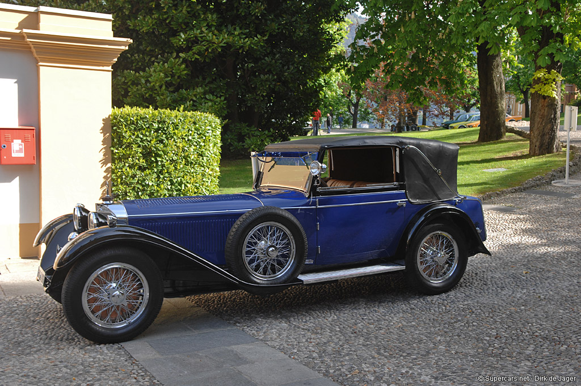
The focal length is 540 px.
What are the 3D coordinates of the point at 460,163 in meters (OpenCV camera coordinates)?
(5.38, -0.92, 16.92)

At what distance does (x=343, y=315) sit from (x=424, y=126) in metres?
48.0

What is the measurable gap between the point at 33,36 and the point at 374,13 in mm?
11643

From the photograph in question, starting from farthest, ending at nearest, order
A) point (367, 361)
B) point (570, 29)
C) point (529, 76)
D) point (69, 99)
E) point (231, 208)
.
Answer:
point (529, 76) > point (570, 29) > point (69, 99) > point (231, 208) > point (367, 361)

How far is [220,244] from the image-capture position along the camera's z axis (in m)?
5.09

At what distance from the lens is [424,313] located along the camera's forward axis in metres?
5.30

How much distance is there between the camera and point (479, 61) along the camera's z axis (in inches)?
808

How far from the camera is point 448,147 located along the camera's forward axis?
6277 millimetres

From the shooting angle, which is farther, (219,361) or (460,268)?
(460,268)

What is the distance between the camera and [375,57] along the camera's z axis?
17.6 m

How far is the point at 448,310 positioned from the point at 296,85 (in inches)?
481

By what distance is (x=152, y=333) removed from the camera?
4.79 metres

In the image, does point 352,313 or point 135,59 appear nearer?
point 352,313

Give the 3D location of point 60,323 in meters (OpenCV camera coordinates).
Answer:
(-2.16, 1.22, 5.03)

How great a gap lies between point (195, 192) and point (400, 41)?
9818mm

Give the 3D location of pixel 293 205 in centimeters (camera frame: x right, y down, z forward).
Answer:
(3, 12, 527)

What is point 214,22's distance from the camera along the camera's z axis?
1355 centimetres

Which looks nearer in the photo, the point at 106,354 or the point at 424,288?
the point at 106,354

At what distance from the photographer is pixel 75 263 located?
4.39 m

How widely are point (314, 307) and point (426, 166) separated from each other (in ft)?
6.57

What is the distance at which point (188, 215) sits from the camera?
196 inches

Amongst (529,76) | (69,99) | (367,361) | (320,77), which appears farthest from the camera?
(529,76)

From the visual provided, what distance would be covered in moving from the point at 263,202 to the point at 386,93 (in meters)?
42.3
